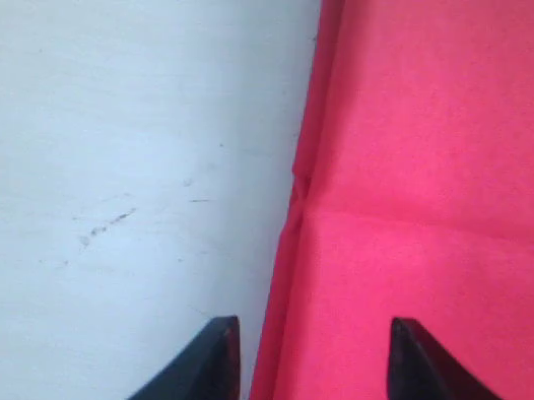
Seen from the gripper's frame, the fingertips reach the red cloth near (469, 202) by moving 2.5 in right, 0.2 in up and 4.0 in forward.
